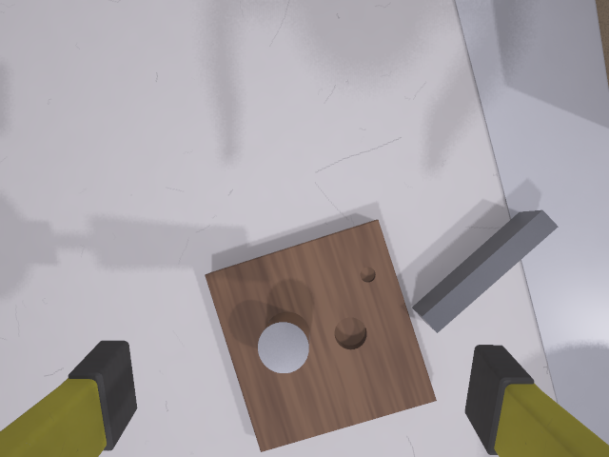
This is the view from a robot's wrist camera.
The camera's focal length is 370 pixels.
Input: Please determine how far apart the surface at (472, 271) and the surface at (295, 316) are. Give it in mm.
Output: 96
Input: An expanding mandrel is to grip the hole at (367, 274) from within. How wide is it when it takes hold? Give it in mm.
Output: 8
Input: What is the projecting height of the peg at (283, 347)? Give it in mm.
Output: 22
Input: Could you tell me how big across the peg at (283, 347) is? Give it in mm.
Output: 26
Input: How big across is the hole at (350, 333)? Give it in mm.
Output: 18
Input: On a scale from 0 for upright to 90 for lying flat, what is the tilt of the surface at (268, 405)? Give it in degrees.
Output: 90
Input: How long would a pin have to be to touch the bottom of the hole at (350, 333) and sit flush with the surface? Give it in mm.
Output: 7
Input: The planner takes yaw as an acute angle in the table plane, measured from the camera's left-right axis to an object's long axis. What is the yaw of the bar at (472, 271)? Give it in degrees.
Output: 42
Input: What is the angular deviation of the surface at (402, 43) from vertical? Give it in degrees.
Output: 90
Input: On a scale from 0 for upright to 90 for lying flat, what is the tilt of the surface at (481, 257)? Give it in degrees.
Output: 1
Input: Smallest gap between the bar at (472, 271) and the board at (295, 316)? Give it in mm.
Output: 4
